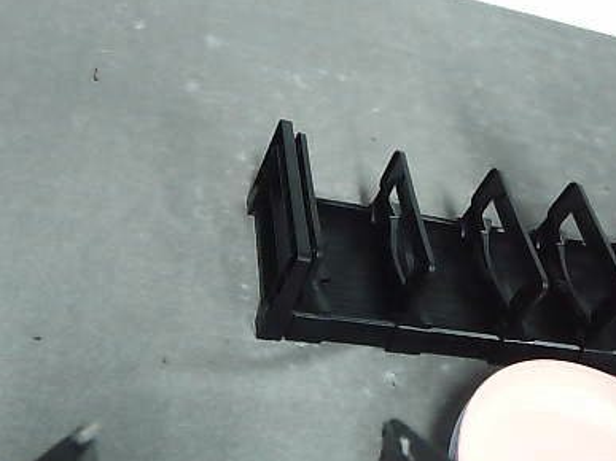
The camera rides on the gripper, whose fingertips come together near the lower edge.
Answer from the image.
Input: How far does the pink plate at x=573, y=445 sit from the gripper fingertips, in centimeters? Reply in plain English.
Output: Close to 40 centimeters.
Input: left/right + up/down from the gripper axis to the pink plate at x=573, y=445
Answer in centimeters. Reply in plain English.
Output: Move 21 centimeters right and 19 centimeters down.
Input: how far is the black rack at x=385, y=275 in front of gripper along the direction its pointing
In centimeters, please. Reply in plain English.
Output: 36 centimeters in the pointing direction.
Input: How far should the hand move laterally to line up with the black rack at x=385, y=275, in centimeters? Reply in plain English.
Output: Something like 10 centimeters right.
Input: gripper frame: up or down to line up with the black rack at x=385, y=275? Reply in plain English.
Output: Move the gripper down.
